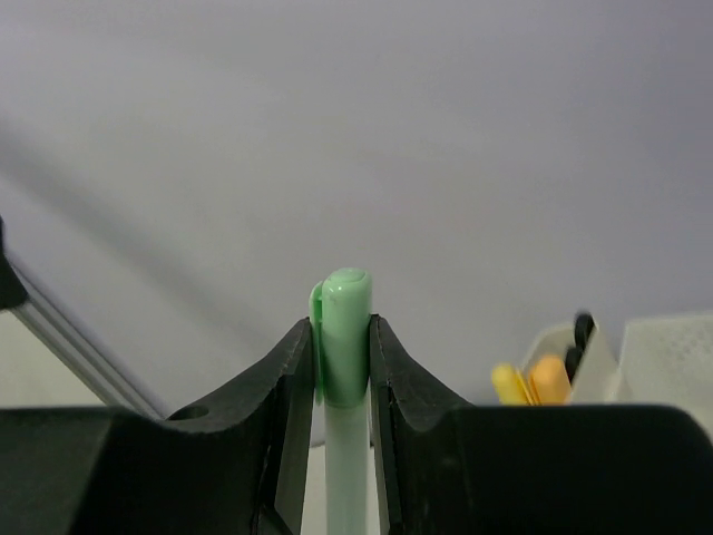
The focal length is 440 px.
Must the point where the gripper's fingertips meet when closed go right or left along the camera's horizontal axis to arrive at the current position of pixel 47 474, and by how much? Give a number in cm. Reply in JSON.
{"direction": "left", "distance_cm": 1.7}

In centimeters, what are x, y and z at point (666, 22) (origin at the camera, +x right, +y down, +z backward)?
(21.4, -17.2, -30.3)

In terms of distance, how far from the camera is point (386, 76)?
14.30 inches

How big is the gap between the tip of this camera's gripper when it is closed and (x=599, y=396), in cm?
20.4

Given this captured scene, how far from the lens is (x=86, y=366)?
0.61 m

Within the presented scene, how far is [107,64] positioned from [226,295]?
26.1 cm

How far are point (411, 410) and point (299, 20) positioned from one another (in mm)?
370

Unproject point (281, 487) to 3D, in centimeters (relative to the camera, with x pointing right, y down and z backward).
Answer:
(-1.5, 4.3, -8.7)

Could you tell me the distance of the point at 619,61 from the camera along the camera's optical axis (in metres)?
0.32

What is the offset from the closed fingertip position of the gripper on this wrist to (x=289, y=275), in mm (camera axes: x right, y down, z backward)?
(-71, -14, -332)

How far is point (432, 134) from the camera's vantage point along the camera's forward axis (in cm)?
37.5

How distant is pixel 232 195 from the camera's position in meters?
0.45

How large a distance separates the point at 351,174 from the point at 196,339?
31.0 cm

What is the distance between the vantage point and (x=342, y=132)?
0.39m

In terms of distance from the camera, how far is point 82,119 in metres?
0.45

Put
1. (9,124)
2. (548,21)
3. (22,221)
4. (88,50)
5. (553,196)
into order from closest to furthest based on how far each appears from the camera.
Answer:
(548,21) < (553,196) < (88,50) < (9,124) < (22,221)

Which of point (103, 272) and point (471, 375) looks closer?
point (471, 375)

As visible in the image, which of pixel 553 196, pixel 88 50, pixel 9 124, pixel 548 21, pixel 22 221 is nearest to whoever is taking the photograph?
pixel 548 21

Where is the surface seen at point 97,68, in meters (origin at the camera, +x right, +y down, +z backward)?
(-0.249, -0.193, -0.416)

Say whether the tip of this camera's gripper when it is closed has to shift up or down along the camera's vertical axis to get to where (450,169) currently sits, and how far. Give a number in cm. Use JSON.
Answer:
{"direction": "up", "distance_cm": 10.8}

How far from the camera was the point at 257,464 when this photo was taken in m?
0.07

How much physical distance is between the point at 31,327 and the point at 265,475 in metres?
0.68

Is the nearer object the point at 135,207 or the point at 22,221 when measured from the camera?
the point at 135,207

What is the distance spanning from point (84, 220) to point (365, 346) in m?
0.51

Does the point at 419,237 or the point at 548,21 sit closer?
the point at 548,21

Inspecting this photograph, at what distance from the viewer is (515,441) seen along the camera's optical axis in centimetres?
3.2

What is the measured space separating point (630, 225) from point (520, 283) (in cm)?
10.3
